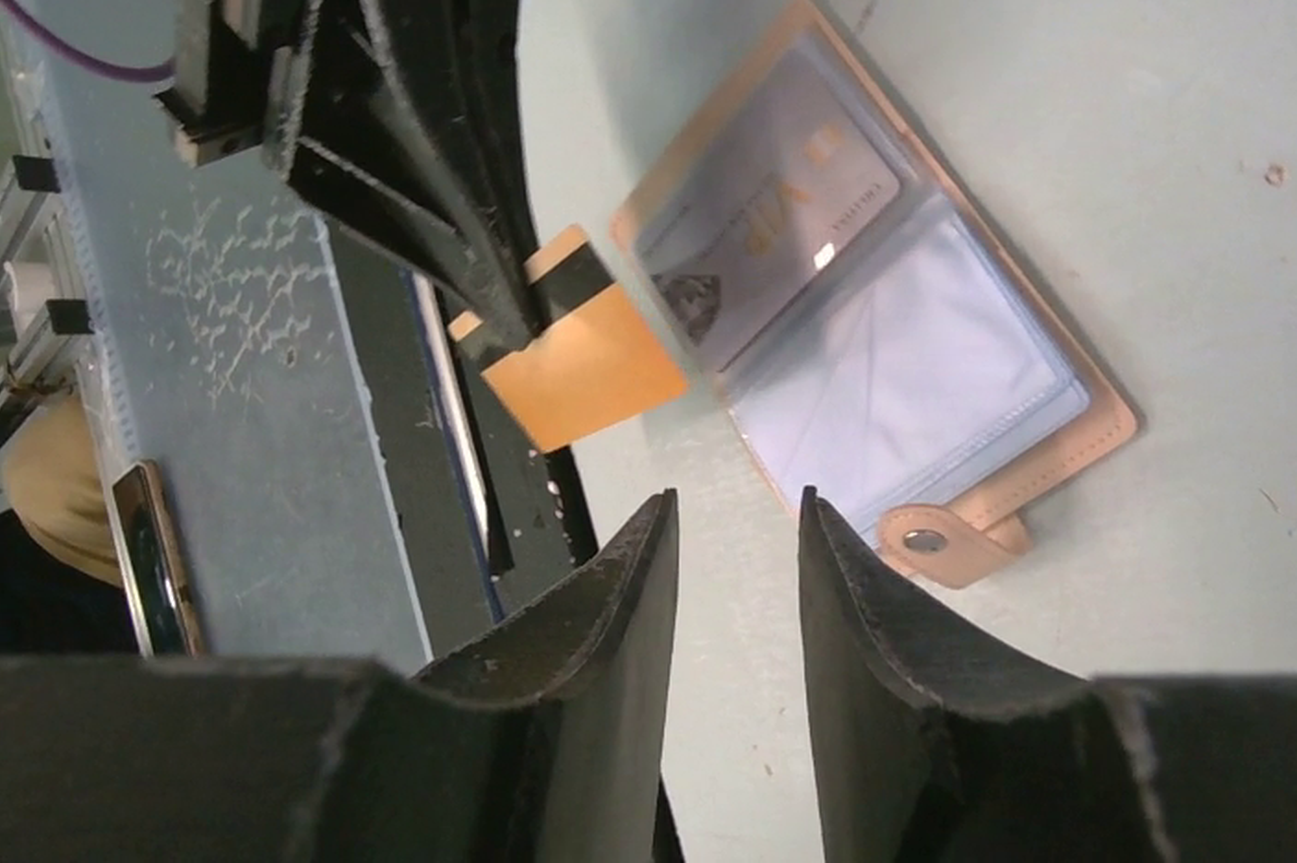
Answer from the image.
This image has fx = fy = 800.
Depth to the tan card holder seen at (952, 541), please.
19.5 cm
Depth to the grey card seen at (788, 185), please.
23.9 cm
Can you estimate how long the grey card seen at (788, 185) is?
8.4 cm
